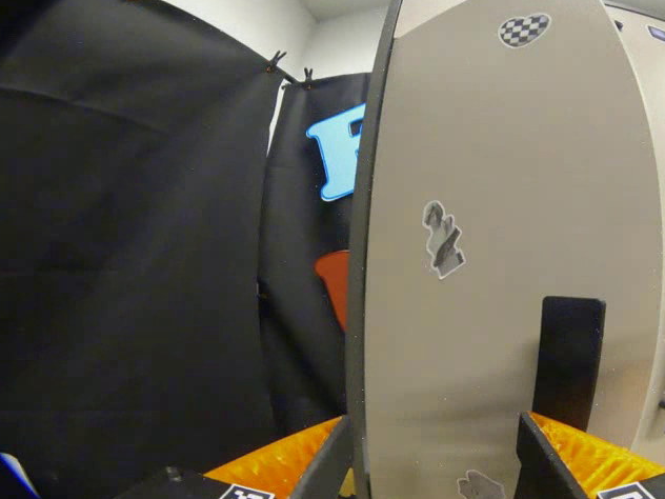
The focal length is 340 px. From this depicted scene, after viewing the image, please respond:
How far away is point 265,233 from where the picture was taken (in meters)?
1.055

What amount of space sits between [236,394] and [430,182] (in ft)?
2.969

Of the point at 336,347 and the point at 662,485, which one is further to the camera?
the point at 336,347

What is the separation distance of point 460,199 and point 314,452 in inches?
8.77

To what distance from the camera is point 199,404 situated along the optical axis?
30.85 inches

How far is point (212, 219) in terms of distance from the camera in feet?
2.922

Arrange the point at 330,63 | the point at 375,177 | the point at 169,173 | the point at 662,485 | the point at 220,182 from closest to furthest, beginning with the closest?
the point at 662,485 → the point at 375,177 → the point at 169,173 → the point at 220,182 → the point at 330,63

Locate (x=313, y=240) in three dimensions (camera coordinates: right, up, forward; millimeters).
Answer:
(-61, 31, 1040)

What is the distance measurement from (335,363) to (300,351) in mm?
119

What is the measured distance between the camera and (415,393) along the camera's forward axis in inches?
10.49

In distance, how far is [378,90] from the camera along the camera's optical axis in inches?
13.96

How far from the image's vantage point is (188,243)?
0.832 m

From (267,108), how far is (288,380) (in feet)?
3.262

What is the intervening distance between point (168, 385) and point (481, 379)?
79.4cm

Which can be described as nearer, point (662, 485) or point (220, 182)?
point (662, 485)

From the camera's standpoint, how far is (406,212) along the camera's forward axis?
0.298 meters

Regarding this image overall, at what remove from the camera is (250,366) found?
3.160ft

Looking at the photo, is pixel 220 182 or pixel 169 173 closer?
pixel 169 173

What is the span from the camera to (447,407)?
0.236 meters

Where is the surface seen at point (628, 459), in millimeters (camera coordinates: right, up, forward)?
(89, -80, 57)

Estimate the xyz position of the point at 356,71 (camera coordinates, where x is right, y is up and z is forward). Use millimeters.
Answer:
(28, 733, 1087)

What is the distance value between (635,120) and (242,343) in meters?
1.018

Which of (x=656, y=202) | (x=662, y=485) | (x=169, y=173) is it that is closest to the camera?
(x=662, y=485)
